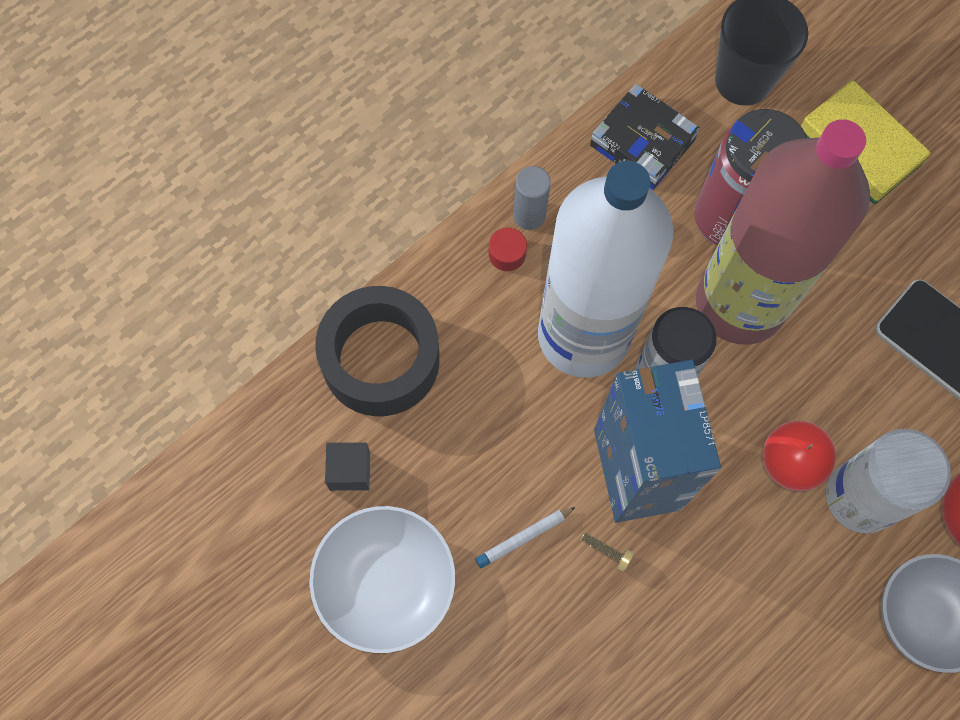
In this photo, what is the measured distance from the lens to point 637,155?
1.094m

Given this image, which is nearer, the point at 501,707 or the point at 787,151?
the point at 787,151

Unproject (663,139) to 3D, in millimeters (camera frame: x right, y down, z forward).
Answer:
(178, -214, 1100)

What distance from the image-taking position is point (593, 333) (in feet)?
3.076

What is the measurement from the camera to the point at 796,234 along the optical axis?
33.14 inches

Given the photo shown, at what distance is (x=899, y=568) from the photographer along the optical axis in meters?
0.968

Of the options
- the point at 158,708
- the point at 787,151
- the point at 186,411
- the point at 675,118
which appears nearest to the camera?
the point at 787,151

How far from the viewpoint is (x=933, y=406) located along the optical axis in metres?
1.048

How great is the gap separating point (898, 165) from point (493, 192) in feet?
1.288

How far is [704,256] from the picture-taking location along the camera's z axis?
109.3 centimetres

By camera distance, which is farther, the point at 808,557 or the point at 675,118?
the point at 675,118

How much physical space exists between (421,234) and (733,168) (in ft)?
3.284

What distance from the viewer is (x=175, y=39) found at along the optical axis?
2035mm

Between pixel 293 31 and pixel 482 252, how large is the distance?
1.121 meters

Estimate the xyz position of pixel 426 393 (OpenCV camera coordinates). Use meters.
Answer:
(-0.049, 0.031, 1.044)

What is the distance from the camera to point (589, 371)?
1.036 metres

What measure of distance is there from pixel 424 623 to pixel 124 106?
4.445 ft
